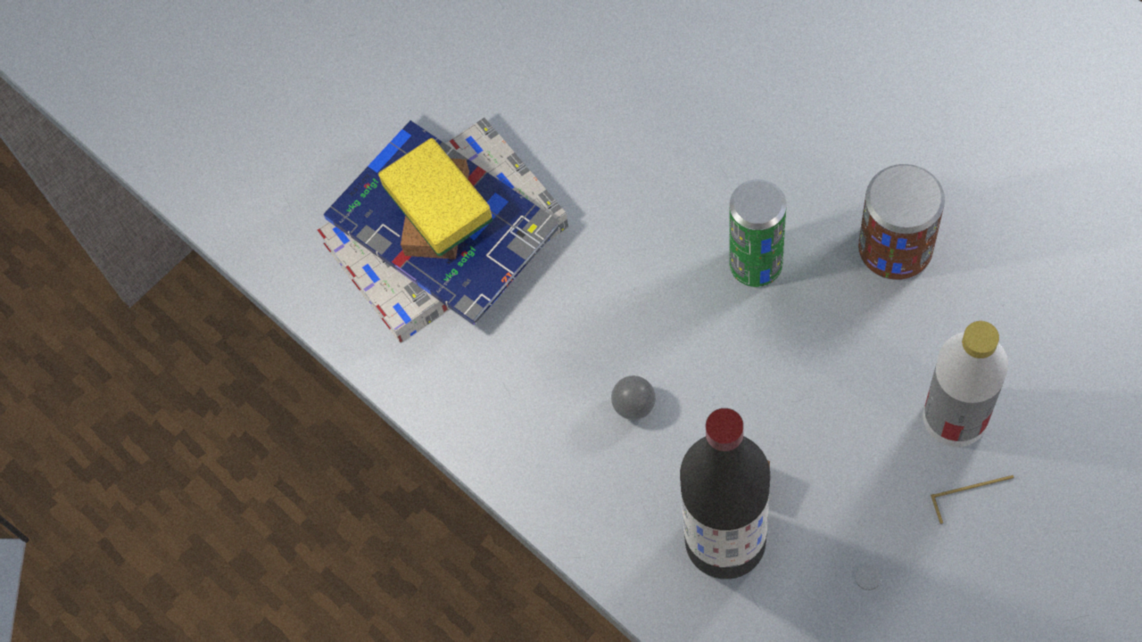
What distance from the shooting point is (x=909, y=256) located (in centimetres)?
169.1

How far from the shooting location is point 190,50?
1.925 meters

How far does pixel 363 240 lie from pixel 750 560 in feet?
1.651

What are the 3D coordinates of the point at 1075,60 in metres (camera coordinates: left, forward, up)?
(-0.525, 1.829, 0.271)

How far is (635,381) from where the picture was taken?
1677 millimetres

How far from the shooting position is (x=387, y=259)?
1.750m

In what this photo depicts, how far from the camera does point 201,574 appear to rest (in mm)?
2598

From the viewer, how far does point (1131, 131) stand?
70.43 inches

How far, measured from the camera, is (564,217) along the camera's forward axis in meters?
1.774

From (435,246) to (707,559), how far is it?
39.9 cm

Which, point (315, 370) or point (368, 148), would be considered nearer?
point (368, 148)

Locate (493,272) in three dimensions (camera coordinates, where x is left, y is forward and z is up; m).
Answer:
(0.076, 1.735, 0.048)

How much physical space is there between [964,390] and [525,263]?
17.98 inches

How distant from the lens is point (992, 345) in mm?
1502

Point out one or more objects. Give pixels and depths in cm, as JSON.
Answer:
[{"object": "bottle", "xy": [965, 385], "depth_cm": 154.1}, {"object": "book", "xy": [475, 256], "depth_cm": 174.4}]

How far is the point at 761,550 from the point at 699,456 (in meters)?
0.206

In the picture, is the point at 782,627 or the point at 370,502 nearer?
the point at 782,627

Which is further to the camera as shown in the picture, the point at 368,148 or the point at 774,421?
the point at 368,148
